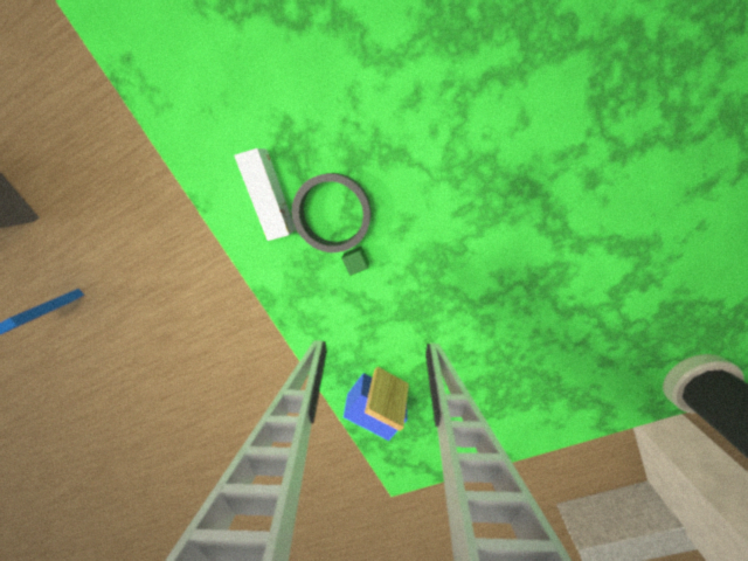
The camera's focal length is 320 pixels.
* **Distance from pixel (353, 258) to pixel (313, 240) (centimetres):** 5.3
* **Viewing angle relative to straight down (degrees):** 22
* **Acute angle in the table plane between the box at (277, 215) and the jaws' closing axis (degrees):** 74
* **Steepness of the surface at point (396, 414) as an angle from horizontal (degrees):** 75
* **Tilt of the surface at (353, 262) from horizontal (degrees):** 1
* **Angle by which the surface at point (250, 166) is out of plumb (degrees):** 90
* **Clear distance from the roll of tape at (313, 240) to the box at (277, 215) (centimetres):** 0.9
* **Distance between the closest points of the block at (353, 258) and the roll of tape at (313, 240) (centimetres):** 0.6
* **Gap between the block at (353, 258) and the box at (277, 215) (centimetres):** 6.8
